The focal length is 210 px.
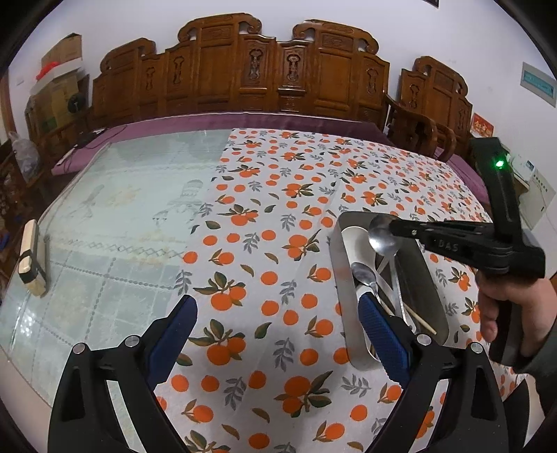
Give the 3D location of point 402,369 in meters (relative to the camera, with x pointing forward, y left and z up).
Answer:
(0.061, -0.048, -0.051)

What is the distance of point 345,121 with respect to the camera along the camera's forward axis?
106.9 cm

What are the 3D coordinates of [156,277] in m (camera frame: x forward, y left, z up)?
(0.269, 0.175, -0.057)

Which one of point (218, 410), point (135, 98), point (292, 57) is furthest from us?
point (135, 98)

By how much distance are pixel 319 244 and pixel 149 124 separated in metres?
1.27

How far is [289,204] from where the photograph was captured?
1.240ft

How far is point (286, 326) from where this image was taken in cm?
23.6

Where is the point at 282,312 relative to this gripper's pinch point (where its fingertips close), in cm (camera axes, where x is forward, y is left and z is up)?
(11.7, -0.6, -5.6)

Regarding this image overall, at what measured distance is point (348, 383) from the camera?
19.1 cm

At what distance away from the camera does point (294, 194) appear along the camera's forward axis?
0.40 metres

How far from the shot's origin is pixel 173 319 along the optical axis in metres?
0.09

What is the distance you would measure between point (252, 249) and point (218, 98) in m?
1.17

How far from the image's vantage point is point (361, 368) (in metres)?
0.20

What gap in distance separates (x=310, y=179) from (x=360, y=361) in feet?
1.16

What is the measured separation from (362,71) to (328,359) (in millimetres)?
1420

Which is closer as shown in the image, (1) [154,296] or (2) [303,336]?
(2) [303,336]

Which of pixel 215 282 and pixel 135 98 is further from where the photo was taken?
pixel 135 98

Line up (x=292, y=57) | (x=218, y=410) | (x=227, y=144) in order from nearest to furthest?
(x=218, y=410) → (x=227, y=144) → (x=292, y=57)

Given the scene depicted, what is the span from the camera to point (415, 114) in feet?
2.36

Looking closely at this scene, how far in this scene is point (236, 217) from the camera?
0.34m

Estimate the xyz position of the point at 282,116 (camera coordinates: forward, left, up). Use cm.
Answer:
(103.6, -2.3, 65.8)

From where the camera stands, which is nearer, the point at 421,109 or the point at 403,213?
the point at 403,213

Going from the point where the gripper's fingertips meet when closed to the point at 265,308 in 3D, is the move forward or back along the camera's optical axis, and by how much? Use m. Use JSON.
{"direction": "forward", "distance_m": 0.119}

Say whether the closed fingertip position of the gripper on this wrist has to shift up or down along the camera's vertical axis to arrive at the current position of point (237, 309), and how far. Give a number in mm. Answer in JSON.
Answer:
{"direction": "down", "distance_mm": 52}

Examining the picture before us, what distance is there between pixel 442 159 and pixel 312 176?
76.6 centimetres

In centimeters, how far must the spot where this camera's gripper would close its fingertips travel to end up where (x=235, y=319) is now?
13.3

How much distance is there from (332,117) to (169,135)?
3.097ft
